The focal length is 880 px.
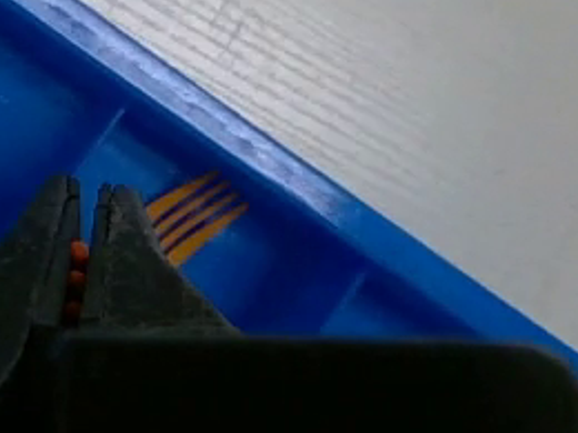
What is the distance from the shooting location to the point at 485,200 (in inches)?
13.08

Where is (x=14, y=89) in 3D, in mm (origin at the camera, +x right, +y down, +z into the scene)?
(-88, -40, 269)

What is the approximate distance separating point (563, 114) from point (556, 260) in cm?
5.4

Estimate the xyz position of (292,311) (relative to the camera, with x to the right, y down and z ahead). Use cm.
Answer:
(0.0, 2.9, 28.2)

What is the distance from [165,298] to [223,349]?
0.06m

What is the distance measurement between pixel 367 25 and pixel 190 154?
0.256 feet

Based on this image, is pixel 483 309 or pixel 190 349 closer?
pixel 190 349

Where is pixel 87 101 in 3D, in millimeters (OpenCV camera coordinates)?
(-65, -37, 275)

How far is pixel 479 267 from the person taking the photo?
1.102 ft

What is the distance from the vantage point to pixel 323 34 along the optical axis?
303 mm

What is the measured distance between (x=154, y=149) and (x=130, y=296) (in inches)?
7.74

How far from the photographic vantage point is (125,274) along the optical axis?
0.10 m

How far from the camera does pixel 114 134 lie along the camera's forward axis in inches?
11.03

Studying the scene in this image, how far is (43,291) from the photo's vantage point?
93mm

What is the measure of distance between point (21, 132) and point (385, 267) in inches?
4.84

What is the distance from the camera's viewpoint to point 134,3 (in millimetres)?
281

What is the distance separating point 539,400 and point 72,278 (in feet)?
0.24

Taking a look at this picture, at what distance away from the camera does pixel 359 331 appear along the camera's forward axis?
32.1 cm

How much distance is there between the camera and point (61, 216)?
0.12 metres
